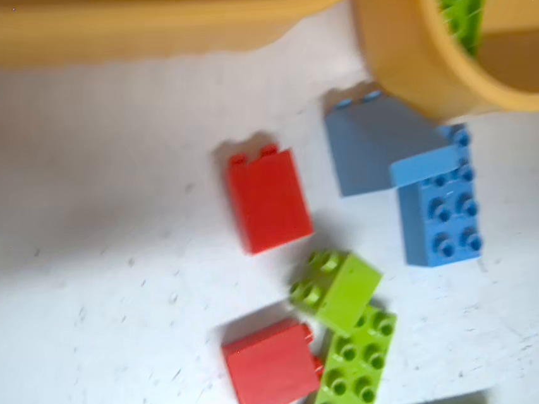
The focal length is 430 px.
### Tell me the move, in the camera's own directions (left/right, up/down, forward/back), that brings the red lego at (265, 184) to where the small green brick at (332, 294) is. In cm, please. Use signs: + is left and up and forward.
(-2.9, -4.6, -0.8)

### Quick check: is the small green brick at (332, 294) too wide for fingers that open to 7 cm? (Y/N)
N

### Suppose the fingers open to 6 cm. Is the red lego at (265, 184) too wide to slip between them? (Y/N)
N

